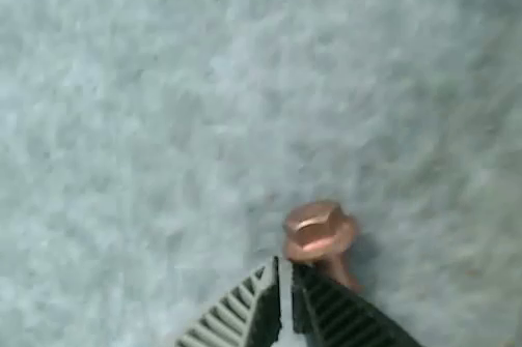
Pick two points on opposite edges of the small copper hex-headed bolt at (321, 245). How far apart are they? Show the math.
True span ≈ 1.6 cm
Edges: (283, 247), (350, 245)
Span in the image = √((350 − 283)² + (247 − 245)²) = 67 px
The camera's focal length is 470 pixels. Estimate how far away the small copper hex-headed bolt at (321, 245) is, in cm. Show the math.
Distance from the camera = focal length × true span / span in the image = 470 × 1.6 / 67 = 11.2 cm
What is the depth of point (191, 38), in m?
0.106
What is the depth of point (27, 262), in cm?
12.0
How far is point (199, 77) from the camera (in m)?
0.109
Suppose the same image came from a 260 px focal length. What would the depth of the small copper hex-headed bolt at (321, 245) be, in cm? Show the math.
Distance from the camera = focal length × true span / span in the image = 260 × 1.6 / 67 = 6.2 cm
